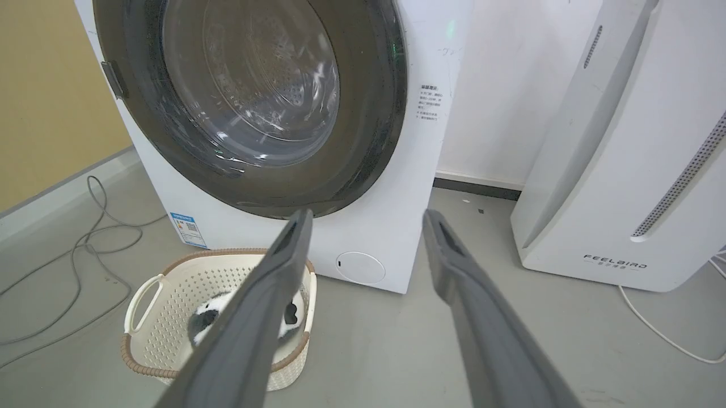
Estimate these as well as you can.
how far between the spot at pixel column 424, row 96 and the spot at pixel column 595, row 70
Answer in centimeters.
40.5

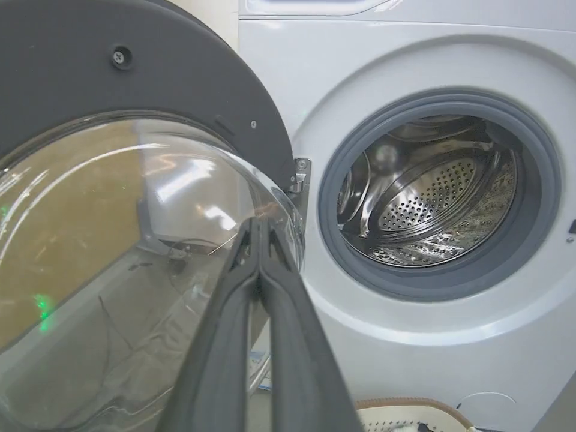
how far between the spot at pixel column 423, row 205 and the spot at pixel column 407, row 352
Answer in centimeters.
41.0

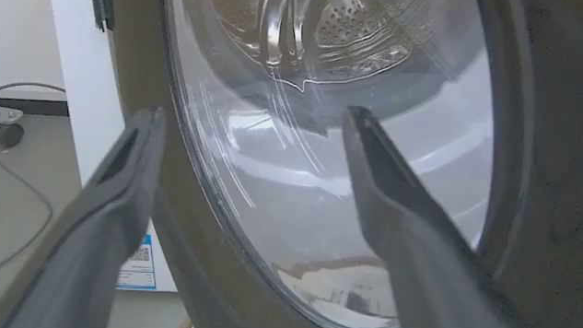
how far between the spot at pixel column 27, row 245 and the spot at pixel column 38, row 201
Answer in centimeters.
12.2

